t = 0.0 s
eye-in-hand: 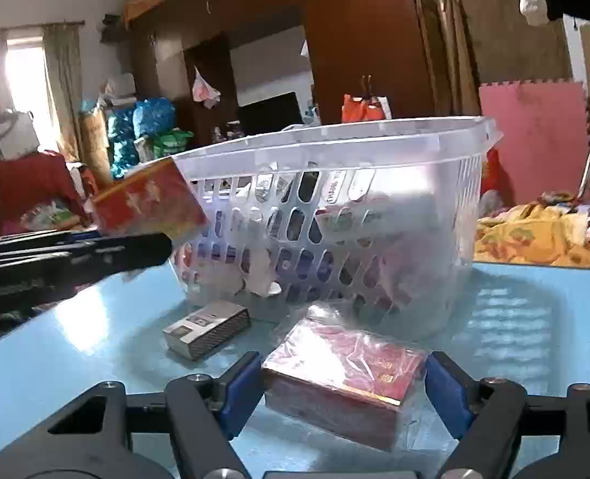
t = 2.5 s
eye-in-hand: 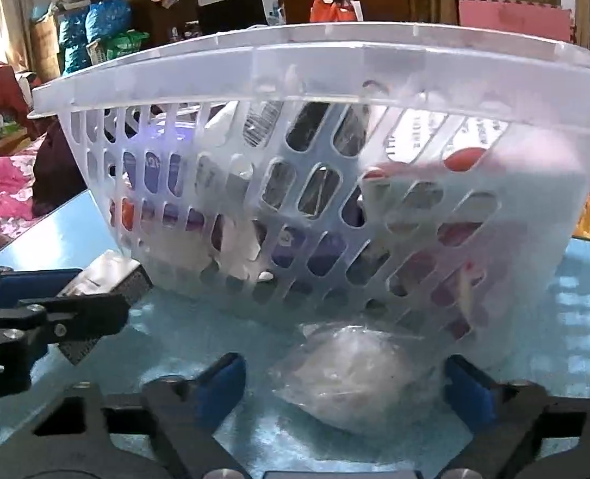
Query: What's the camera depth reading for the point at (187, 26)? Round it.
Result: 2.8 m
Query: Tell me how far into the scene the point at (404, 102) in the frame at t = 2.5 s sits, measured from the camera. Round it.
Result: 0.1 m
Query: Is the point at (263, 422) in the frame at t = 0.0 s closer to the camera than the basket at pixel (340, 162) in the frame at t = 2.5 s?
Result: no
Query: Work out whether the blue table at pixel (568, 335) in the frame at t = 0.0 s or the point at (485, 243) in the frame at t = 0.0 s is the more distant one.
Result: the point at (485, 243) in the frame at t = 0.0 s
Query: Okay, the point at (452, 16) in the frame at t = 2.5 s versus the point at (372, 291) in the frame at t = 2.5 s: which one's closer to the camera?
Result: the point at (372, 291) in the frame at t = 2.5 s
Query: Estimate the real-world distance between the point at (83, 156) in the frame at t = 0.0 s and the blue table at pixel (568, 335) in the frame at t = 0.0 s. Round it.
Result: 4.1 m
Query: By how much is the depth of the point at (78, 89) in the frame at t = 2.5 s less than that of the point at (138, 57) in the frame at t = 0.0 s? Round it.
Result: 3.2 m
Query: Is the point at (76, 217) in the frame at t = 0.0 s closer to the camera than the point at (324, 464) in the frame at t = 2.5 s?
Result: no
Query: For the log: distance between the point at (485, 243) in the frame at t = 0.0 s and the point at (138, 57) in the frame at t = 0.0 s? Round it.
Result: 3.6 m
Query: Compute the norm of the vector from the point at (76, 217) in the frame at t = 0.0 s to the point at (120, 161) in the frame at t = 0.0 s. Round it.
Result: 0.7 m
